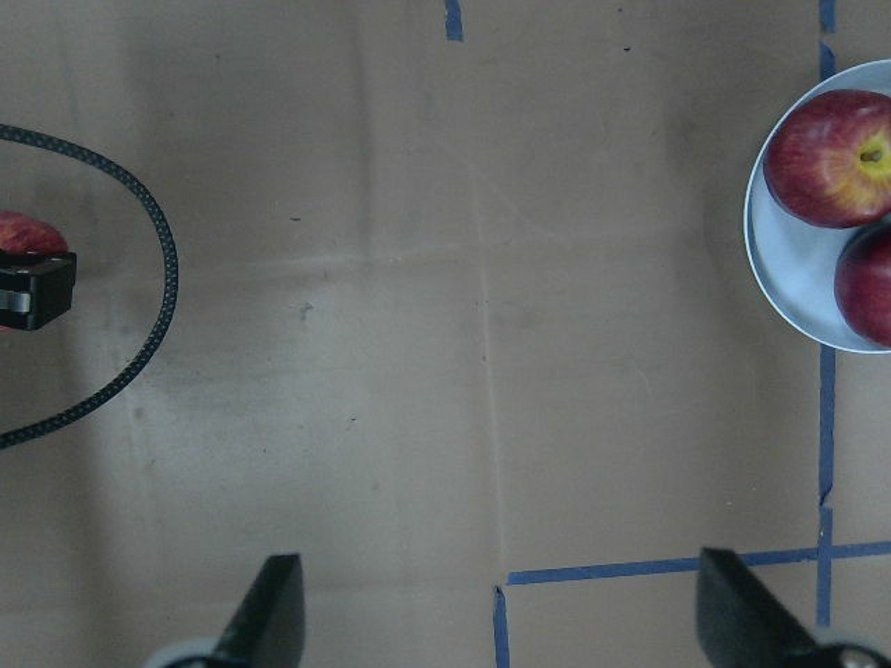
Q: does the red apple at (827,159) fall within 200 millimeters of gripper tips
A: no
